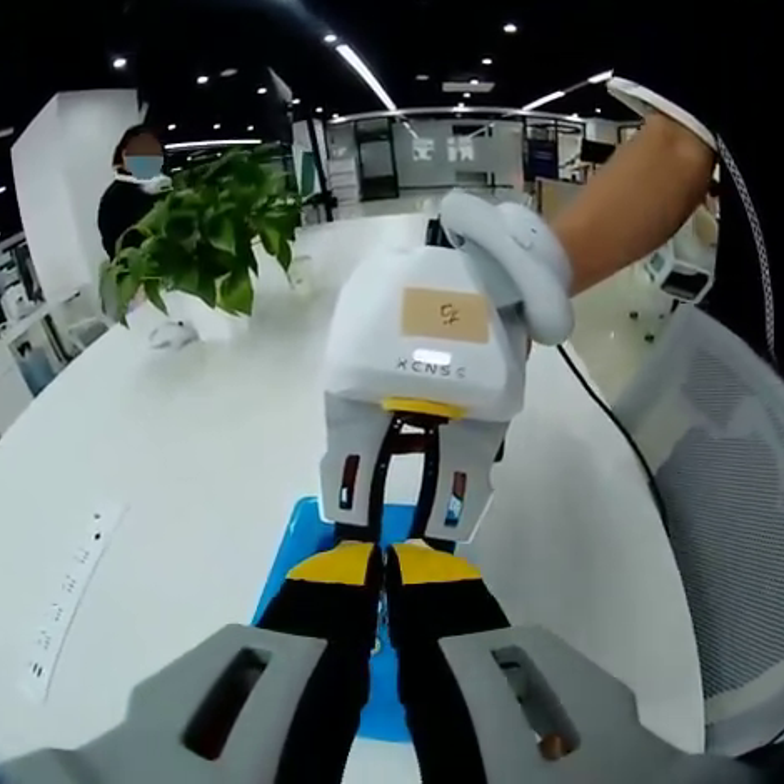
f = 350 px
**Question:** Give the depth of the tan sticker relative to the camera.
**Answer:** 10.1 centimeters.

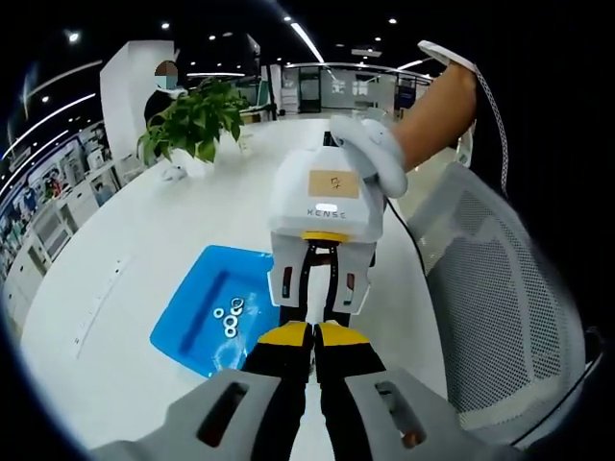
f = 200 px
**Question:** Give the depth of the tan sticker relative to the camera.
**Answer:** 10.1 centimeters.

